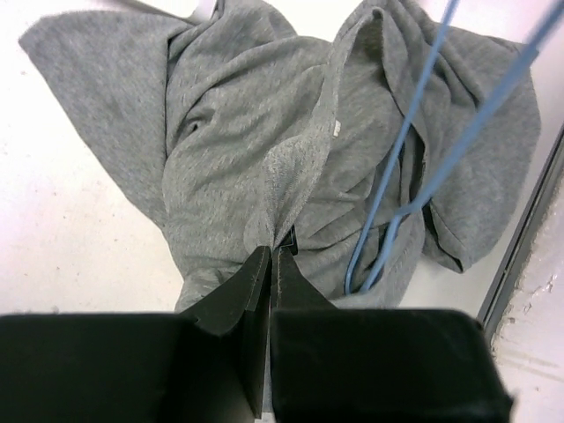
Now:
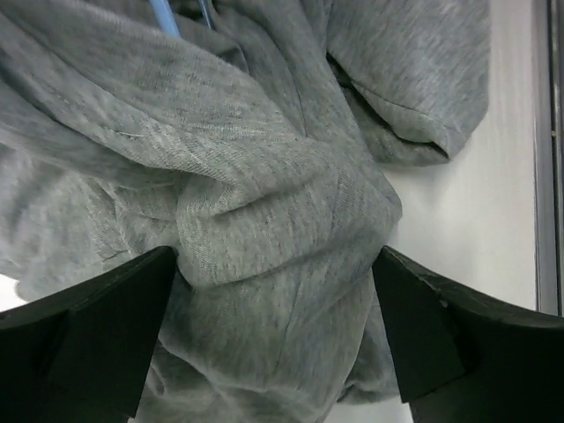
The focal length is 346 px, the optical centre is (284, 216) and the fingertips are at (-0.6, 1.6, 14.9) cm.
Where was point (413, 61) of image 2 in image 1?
[470, 215]
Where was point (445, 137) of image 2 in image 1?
[466, 261]
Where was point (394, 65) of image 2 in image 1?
[460, 212]
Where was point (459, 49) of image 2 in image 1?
[493, 221]
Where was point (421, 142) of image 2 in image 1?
[451, 256]
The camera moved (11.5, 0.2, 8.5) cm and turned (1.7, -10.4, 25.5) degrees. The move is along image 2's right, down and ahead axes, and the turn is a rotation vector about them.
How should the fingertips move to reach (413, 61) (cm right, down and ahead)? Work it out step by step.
Match in image 1: (470, 215)
Lens distortion: small
Without the rotation = (470, 215) rotated by (-1.7, 10.4, -25.5) degrees = (538, 121)
Parallax in x = 538 − 413 = 125 px
Pixels from centre = 538 − 284 = 254 px
Depth = (focal length × move right − pixels from centre × move ahead) ÷ parallax = (346 × 11.5 − 254 × 8.5) ÷ 125 = (3979 − 2159) ÷ 125 = 1820 ÷ 125 = 14.6 cm
Right of the camera = (x − centre x) × depth ÷ focal length = (413 − 284) × 14.6 ÷ 346 = 5.4 cm
Down from the camera = (y − centre y) × depth ÷ focal length = (61 − 216) × 14.6 ÷ 346 = -6.5 cm
From the fingertips = (right, down, depth) − fingertips = (5.4, -6.5, 14.6) − (-0.6, 1.6, 14.9) = (6.0, -8.1, -0.3) cm
Would the fingertips close on that exact spot? no
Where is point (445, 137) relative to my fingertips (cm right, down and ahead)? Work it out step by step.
Match in image 1: (466, 261)
Lens distortion: small
Without the rotation = (466, 261) rotated by (-1.7, 10.4, -25.5) degrees = (558, 169)
Parallax in x = 558 − 445 = 113 px
Pixels from centre = 558 − 284 = 274 px
Depth = (focal length × move right − pixels from centre × move ahead) ÷ parallax = (346 × 11.5 − 274 × 8.5) ÷ 113 = (3979 − 2329) ÷ 113 = 1650 ÷ 113 = 14.6 cm
Right of the camera = (x − centre x) × depth ÷ focal length = (445 − 284) × 14.6 ÷ 346 = 6.8 cm
Down from the camera = (y − centre y) × depth ÷ focal length = (137 − 216) × 14.6 ÷ 346 = -3.3 cm
From the fingertips = (right, down, depth) − fingertips = (6.8, -3.3, 14.6) − (-0.6, 1.6, 14.9) = (7.4, -4.9, -0.3) cm
Would the fingertips close on that exact spot? no
